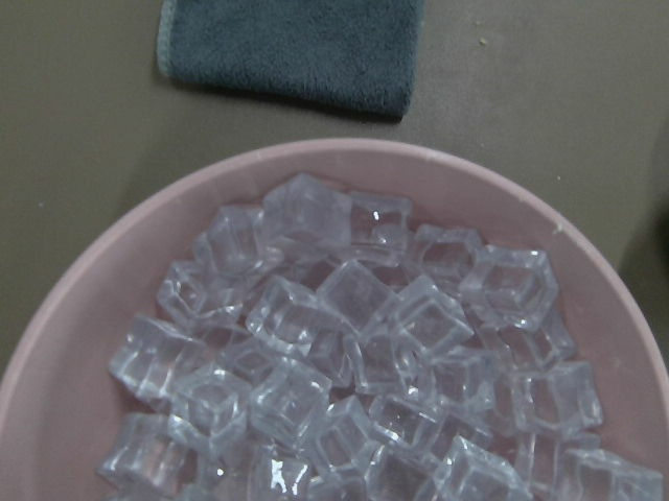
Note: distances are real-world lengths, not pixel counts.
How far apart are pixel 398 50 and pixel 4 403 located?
21.0cm

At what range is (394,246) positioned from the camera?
18.0 cm

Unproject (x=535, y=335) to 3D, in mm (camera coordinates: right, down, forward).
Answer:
(72, 31, 173)

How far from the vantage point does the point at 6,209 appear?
224 mm

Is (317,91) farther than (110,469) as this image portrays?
Yes

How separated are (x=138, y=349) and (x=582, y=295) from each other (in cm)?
15.5

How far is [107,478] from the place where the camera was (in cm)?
17.0

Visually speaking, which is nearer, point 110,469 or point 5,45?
point 110,469

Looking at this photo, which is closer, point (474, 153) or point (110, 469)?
point (110, 469)

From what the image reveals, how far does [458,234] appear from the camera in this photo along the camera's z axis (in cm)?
17.8

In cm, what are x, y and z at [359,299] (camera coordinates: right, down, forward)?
(0.9, 1.9, 18.4)

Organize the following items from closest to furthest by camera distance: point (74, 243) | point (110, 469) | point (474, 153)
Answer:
point (110, 469)
point (74, 243)
point (474, 153)

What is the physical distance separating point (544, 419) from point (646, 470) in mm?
32

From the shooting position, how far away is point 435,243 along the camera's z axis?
18.1cm

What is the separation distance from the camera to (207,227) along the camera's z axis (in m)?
0.166

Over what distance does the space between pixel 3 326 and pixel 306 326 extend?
0.145m

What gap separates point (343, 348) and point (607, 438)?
0.098 metres

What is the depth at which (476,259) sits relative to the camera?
17.6 centimetres

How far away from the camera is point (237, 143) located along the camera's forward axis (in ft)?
0.780

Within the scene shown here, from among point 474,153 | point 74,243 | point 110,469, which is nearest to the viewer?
point 110,469

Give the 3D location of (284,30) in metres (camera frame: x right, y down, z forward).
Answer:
(-0.025, -0.106, 0.233)

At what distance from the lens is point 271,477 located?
7.04 inches

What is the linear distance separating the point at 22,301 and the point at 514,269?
21.4 centimetres
